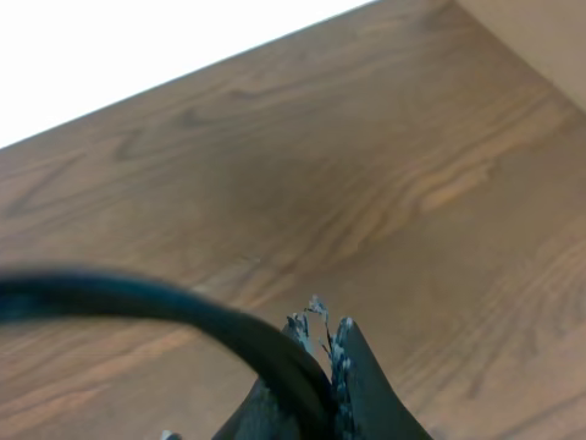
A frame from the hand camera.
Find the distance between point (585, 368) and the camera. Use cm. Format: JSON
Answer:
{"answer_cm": 35.7}
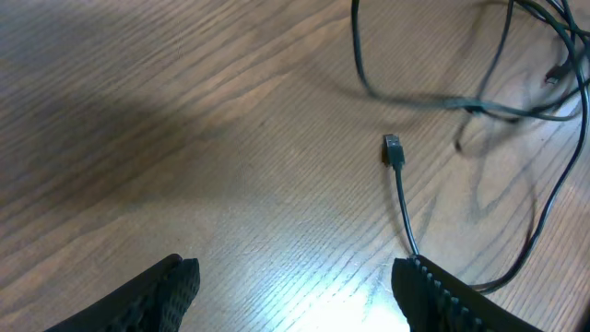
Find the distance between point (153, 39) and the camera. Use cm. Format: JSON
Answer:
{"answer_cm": 25.8}
